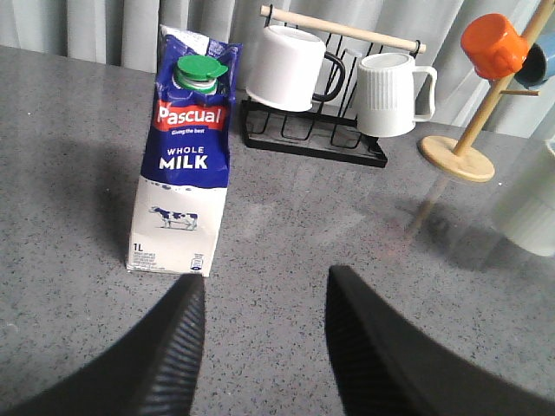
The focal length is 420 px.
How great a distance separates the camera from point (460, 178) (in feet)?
2.241

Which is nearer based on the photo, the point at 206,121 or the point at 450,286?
the point at 206,121

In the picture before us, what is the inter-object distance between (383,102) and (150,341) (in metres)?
0.549

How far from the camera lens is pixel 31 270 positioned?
35.3 centimetres

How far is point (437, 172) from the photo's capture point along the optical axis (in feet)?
2.252

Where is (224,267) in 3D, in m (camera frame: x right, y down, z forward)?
(-0.052, 0.076, 0.410)

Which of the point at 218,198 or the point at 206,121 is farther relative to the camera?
the point at 218,198

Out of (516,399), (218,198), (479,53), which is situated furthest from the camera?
(479,53)

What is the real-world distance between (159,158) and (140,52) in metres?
0.473

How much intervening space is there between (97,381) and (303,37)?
54.1 centimetres

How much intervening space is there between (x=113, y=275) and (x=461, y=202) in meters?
0.487

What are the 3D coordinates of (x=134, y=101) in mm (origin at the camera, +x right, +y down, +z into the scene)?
(-211, -128, 629)

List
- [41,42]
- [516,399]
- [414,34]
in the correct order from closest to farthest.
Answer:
[516,399]
[41,42]
[414,34]

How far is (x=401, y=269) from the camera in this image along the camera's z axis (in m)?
0.476

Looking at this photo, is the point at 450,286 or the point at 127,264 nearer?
the point at 127,264

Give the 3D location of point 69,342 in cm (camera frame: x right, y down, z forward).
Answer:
(-15.1, 11.2, 31.1)

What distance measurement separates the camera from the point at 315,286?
42.2cm

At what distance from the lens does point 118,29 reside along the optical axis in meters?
0.699

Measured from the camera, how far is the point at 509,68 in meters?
0.637

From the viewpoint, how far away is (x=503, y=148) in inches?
32.50

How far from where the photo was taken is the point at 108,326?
1.079 ft

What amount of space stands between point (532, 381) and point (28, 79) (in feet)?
2.295

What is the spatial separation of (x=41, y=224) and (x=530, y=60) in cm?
75.7
